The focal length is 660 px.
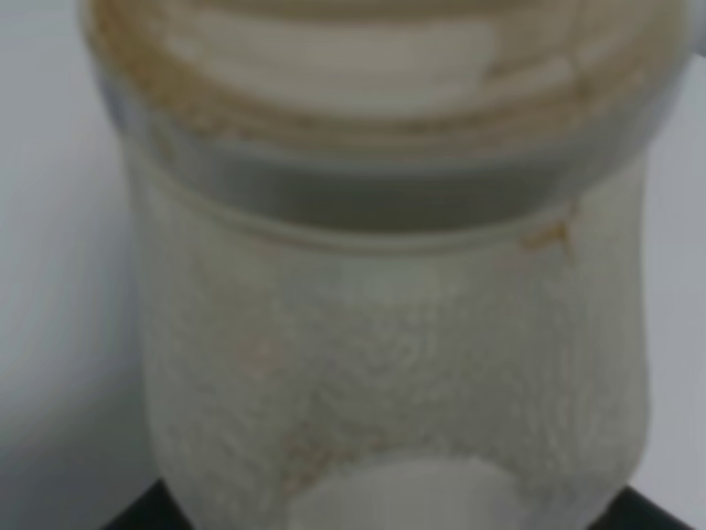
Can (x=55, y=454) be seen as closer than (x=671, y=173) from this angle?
Yes

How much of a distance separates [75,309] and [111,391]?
0.03 metres

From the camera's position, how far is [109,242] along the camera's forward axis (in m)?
0.21

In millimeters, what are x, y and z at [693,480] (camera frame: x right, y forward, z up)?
(93, 181, -57)

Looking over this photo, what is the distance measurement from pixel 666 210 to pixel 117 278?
0.18 meters

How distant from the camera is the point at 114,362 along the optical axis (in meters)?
0.19

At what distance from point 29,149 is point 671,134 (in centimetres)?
22.7

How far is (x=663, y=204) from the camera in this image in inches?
9.08

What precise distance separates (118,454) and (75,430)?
0.01 meters

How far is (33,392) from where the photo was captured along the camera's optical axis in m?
0.18

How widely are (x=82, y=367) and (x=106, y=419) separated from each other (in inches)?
0.68

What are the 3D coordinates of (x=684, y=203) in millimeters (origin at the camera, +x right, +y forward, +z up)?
(114, 230, 22)

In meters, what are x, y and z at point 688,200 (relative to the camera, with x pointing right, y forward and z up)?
(0.116, 0.231, 0.024)

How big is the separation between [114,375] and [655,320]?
161 mm

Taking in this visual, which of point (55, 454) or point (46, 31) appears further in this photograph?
point (46, 31)

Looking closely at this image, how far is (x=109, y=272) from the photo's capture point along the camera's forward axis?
0.661ft

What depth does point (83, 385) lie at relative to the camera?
182mm

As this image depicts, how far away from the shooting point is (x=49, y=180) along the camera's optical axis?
216mm

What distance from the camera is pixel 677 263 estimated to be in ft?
0.71

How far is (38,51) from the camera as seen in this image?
245 millimetres
